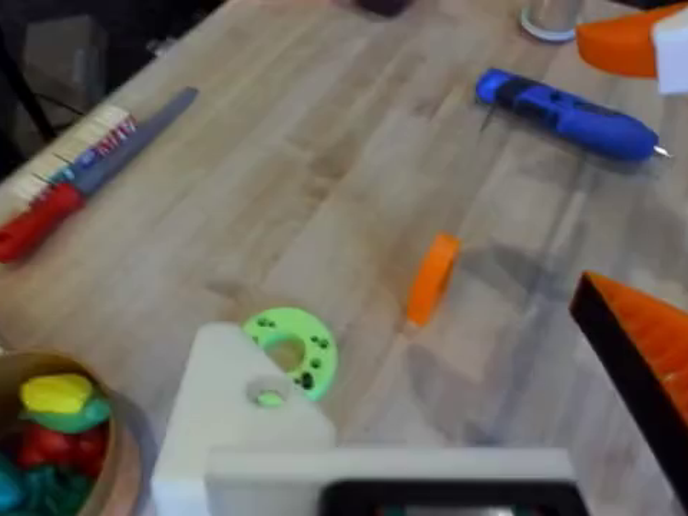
Input: What's the camera's distance to the bucket at <93, 416>?
a. 45 centimeters
b. 32 centimeters
Output: b.
Input: What's the depth of the blue screwdriver at <568, 116> in this frame?
a. 22 centimeters
b. 36 centimeters
c. 59 centimeters
d. 96 centimeters
Output: c.
Input: distance from camera to the point at <42, 467>?
a. 105 centimeters
b. 187 centimeters
c. 59 centimeters
d. 33 centimeters
Output: d.
Input: How far are the bucket at <93, 416> and the blue screwdriver at <568, 116> from each other?
a. 33 centimeters
b. 150 centimeters
c. 55 centimeters
d. 91 centimeters
Output: c.
Input: Estimate the distance that separates the point at <42, 467> and the point at <397, 168>.
a. 43 centimeters
b. 28 centimeters
Output: a.
Input: distance from the point at <617, 36> to the point at <30, 197>?
a. 100 centimeters
b. 52 centimeters
c. 191 centimeters
Output: b.
Input: Could you check if the point at <387, 295> is closer to the camera than 100 centimeters?
a. Yes
b. No
Output: a.
